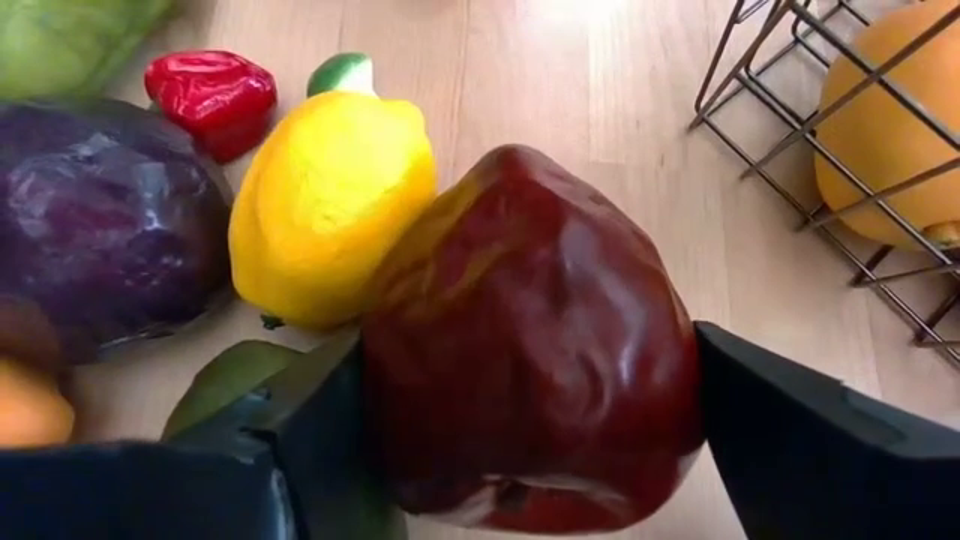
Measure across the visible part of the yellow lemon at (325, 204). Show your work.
True span ~ 6.2 cm
Edges: (257, 308), (395, 99)
Span in the image = sqrt((395 - 257)**2 + (308 - 99)**2) = 250 px
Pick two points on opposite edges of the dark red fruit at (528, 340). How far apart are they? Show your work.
True span ~ 6.3 cm
Edges: (365, 351), (693, 329)
Span in the image = sqrt((693 - 365)**2 + (351 - 329)**2) = 329 px
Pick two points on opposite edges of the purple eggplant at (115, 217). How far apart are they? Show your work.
True span ~ 5.7 cm
Edges: (115, 101), (115, 341)
Span in the image = 341 - 101 = 240 px
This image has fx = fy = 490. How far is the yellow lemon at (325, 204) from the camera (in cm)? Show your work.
Depth = focal length * true span / span in the image = 490 * 6.2 / 250 = 12.2 cm
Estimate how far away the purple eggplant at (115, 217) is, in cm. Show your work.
Depth = focal length * true span / span in the image = 490 * 5.7 / 240 = 11.6 cm
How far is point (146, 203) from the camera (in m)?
0.112
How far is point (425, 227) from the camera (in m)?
0.104
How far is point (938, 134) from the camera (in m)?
0.116
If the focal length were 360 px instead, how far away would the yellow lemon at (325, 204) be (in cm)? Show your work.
Depth = focal length * true span / span in the image = 360 * 6.2 / 250 = 8.9 cm
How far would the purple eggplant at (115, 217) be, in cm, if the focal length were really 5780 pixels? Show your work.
Depth = focal length * true span / span in the image = 5780 * 5.7 / 240 = 137.3 cm
